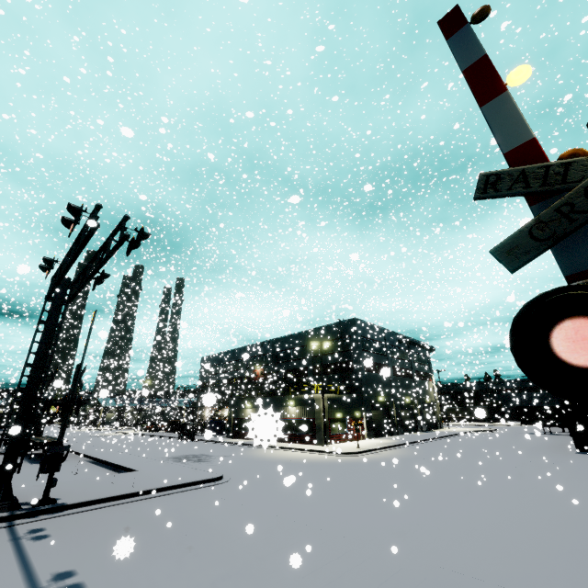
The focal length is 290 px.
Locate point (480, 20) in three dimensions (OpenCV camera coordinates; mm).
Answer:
(2071, -3027, 3256)

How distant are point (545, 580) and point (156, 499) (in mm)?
13165

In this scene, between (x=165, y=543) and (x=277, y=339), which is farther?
(x=277, y=339)

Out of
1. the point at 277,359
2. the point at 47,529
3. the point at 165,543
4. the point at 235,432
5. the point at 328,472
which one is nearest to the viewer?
the point at 165,543

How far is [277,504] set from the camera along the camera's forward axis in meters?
11.6

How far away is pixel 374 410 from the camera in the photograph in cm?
3822

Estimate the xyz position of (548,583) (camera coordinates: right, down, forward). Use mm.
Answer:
(5251, 5970, 6055)

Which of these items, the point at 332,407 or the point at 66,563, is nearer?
the point at 66,563

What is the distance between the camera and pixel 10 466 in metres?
8.23

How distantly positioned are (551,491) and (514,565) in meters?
8.75

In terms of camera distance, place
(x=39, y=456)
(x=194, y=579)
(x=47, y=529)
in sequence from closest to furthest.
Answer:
(x=194, y=579) < (x=47, y=529) < (x=39, y=456)

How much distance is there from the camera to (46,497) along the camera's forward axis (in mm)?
11164

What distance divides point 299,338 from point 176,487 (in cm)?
3332

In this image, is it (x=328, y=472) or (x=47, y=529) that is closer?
(x=47, y=529)

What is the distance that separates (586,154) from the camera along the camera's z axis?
89.7 inches

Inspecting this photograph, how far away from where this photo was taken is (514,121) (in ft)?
8.88

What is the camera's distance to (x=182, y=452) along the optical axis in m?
27.9

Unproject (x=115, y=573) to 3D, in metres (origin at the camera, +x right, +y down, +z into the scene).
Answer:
(-4.08, 6.39, 6.72)

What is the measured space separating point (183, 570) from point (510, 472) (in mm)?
18139

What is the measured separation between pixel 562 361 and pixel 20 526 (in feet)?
49.6

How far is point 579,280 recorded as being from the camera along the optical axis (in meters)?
2.12

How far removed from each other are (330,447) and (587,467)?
57.7ft

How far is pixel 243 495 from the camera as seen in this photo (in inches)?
508
